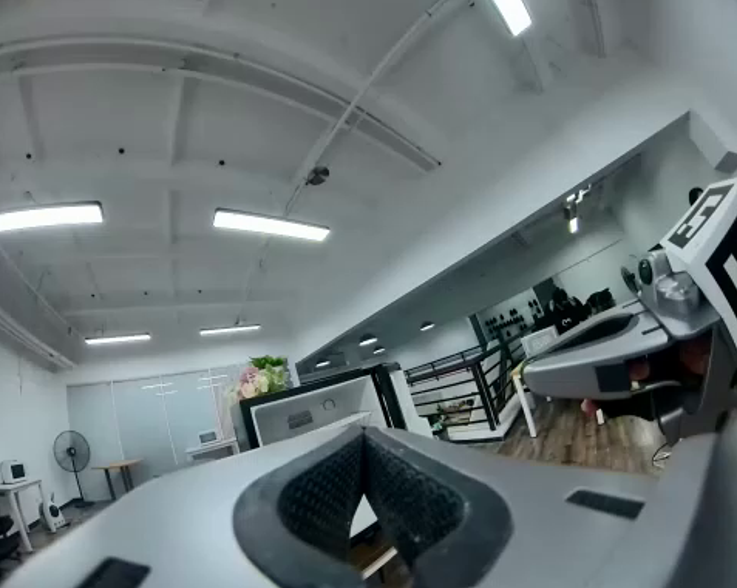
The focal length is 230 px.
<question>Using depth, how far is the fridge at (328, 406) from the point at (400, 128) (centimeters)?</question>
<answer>About 276.9 cm.</answer>
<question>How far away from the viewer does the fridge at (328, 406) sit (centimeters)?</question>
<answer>Depth: 77.4 cm.</answer>
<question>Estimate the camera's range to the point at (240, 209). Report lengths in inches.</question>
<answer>I'd estimate 109.1 in.</answer>
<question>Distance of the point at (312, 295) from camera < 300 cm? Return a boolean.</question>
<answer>false</answer>
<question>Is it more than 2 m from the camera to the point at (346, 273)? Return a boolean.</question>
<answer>true</answer>
